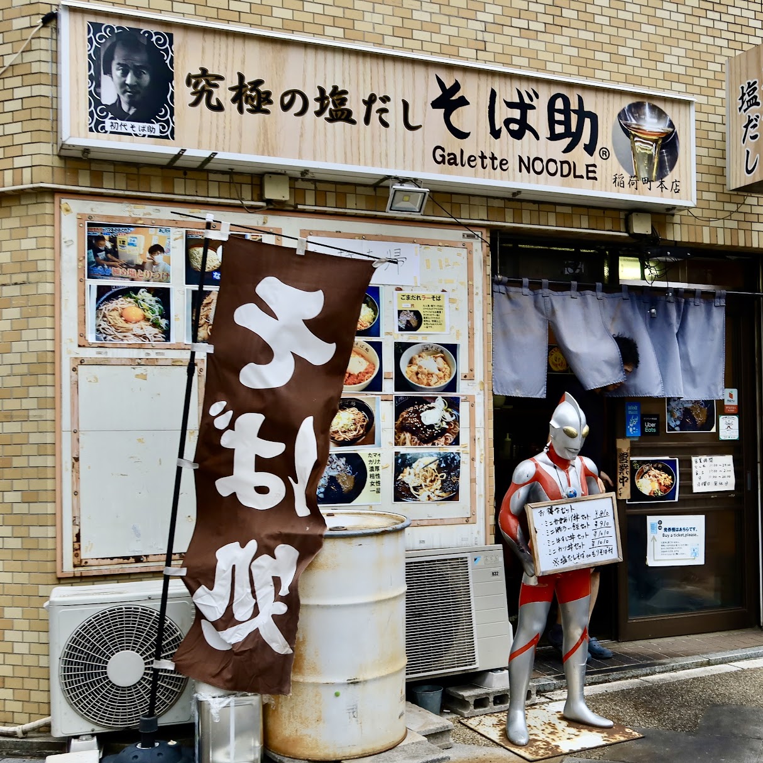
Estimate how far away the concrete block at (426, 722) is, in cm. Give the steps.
Endpoints: (404, 714), (451, 738)
True size ≈ 34.0 cm
Size in the image = sqrt((451 - 404)^2 + (738 - 714)^2) = 53 px
Focal length ≈ 890 px
Depth = focal length * true size / size in the image = 890 * 34.0 / 53 = 570.9 cm
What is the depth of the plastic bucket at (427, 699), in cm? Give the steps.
Endpoints: (411, 699), (442, 699)
True size ≈ 22.1 cm
Size in the image = 442 - 411 = 31 px
Depth = focal length * true size / size in the image = 890 * 22.1 / 31 = 634.5 cm
